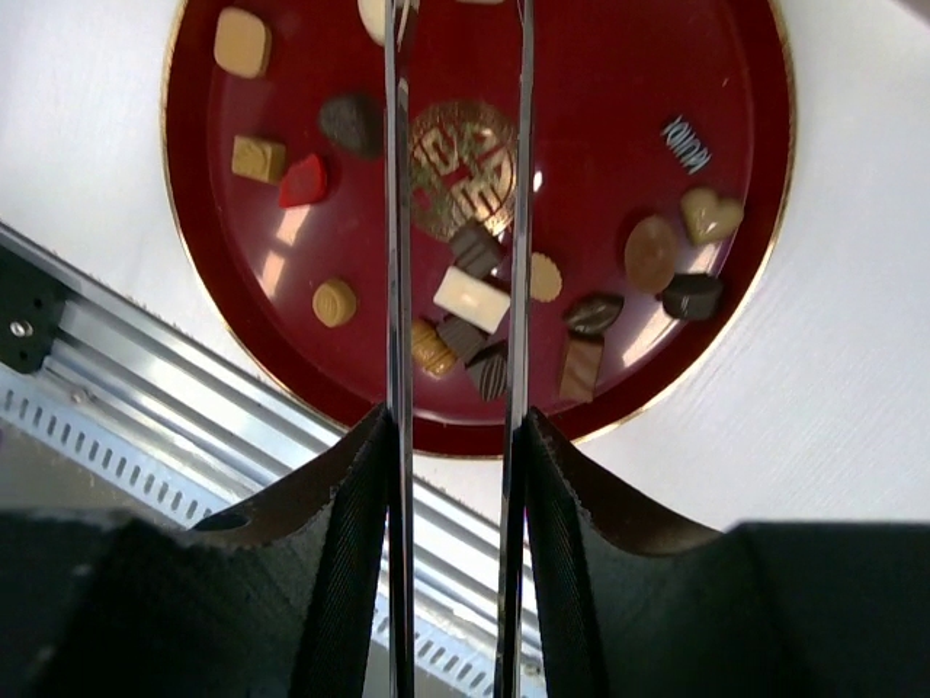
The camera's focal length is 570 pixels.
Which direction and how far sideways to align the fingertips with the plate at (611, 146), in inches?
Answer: right by 2.8 inches
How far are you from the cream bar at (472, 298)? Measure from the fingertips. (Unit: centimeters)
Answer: around 14.8 centimeters
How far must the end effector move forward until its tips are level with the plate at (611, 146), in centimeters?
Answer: around 16.9 centimeters
